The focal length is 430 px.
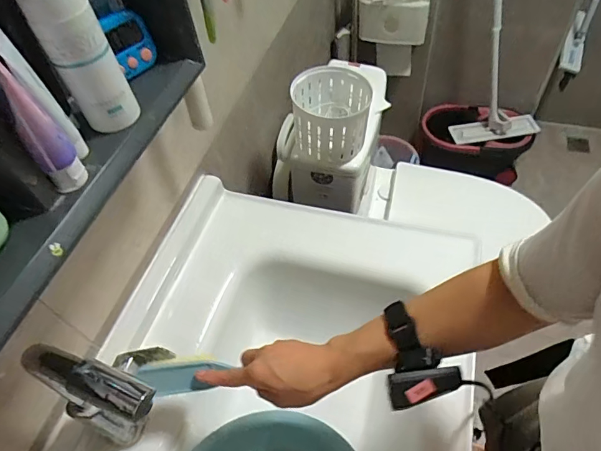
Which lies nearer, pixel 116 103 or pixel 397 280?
pixel 116 103

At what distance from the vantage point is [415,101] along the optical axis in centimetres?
171.3

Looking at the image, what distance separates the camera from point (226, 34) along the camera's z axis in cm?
80.0

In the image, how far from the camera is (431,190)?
133.6 cm

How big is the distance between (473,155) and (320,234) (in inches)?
47.29

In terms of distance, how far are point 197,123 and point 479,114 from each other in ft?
5.171

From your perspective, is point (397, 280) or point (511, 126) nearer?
point (397, 280)

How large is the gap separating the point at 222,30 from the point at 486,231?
0.960 metres

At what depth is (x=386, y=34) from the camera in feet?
4.808

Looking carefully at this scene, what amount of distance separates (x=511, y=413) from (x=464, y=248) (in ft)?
0.846

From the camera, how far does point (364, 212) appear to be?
136.0cm

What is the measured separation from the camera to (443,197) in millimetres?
1328

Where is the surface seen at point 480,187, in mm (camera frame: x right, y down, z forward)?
(550, -115, 1281)

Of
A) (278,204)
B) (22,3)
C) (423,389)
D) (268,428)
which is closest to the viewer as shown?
(22,3)

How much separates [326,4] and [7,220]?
4.114ft

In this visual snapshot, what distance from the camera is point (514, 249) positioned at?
36.9 centimetres

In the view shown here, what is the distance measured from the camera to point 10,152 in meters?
0.321

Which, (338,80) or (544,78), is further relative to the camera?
(544,78)

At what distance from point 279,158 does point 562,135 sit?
5.159 feet

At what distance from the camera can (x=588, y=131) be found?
78.45 inches

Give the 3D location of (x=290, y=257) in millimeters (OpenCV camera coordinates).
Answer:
(-16, 55, 731)

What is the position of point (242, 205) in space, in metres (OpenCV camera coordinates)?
(-0.103, -0.036, 0.777)

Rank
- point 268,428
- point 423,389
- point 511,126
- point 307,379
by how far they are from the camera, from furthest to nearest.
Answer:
point 511,126 > point 268,428 > point 307,379 > point 423,389
